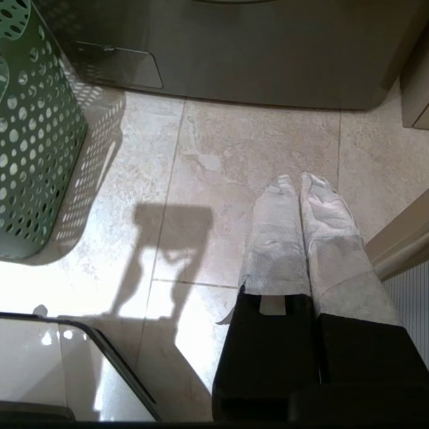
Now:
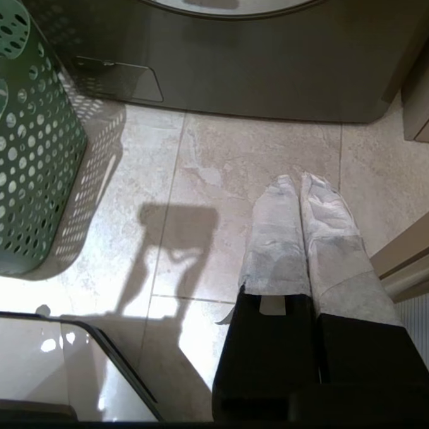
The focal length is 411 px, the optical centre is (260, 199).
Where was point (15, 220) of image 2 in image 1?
[16, 202]
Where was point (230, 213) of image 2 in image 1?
[229, 199]
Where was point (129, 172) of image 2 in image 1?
[129, 158]
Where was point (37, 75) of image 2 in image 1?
[38, 58]
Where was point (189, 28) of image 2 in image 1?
[189, 11]
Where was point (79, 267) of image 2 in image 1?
[79, 252]
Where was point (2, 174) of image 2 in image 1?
[3, 156]
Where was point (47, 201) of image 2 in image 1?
[48, 186]
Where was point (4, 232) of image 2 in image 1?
[5, 214]
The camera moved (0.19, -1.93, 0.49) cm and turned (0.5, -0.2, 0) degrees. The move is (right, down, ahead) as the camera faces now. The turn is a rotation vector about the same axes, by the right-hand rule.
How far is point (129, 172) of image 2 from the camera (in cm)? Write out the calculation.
Match in image 1: (129, 158)
Lens distortion: small
Corrected for the turn = (129, 158) rotated by (-0.5, 0.2, 0) degrees = (131, 162)
Disparity in y = 162 - 172 = -10 px
Pixels from centre = 162 - 199 = -37 px
Depth = (focal length × move down - pixels from centre × move ahead) / disparity = (411 × (-1.93) - (-37) × 0.49) / (-10) = (-793.23 - (-18.13)) / (-10) = -775.1 / (-10) = 77.5 cm
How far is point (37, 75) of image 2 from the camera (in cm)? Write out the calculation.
Match in image 1: (38, 58)
Lens distortion: small
Corrected for the turn = (38, 58) rotated by (-0.5, 0.2, 0) degrees = (40, 62)
Disparity in y = 62 - 75 = -13 px
Pixels from centre = 62 - 199 = -137 px
Depth = (focal length × move down - pixels from centre × move ahead) / disparity = (411 × (-1.93) - (-137) × 0.49) / (-13) = (-793.23 - (-67.13)) / (-13) = -726.1 / (-13) = 55.9 cm
